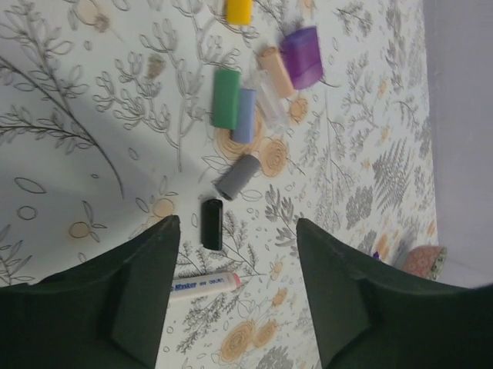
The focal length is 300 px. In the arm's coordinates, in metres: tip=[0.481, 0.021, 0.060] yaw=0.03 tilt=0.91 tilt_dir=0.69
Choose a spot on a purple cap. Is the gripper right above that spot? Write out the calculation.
Purple cap: pixel (300, 45)
Where the gripper would land: (191, 201)
Gap right in the image ≈ 0.071 m
Gap up in the image ≈ 0.085 m
Image right, in the arm's axes = (cos(yaw), sin(yaw)) = (cos(0.03), sin(0.03)) = (1.000, 0.030)
Image up, in the arm's axes = (-sin(yaw), cos(yaw)) = (-0.030, 1.000)
Move = gap right × image right + gap up × image up = 0.071 × (1.000, 0.030) + 0.085 × (-0.030, 1.000) = (0.068, 0.087) m
Goal = tip + move = (0.481, 0.021) + (0.068, 0.087) = (0.549, 0.108) m
Distance to move = √(0.068² + 0.087²) = 0.110 m
Lined up (within 0.02 m)? 0.110 ≥ 0.02, so no
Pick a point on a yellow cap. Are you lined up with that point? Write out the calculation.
Yellow cap: pixel (239, 13)
Where the gripper would land: (191, 201)
Gap right in the image ≈ 0.026 m
Gap up in the image ≈ 0.097 m
Image right, in the arm's axes = (cos(yaw), sin(yaw)) = (cos(0.03), sin(0.03)) = (1.000, 0.030)
Image up, in the arm's axes = (-sin(yaw), cos(yaw)) = (-0.030, 1.000)
Move = gap right × image right + gap up × image up = 0.026 × (1.000, 0.030) + 0.097 × (-0.030, 1.000) = (0.023, 0.098) m
Goal = tip + move = (0.481, 0.021) + (0.023, 0.098) = (0.504, 0.119) m
Distance to move = √(0.023² + 0.098²) = 0.101 m
Lined up (within 0.02 m)? 0.101 ≥ 0.02, so no
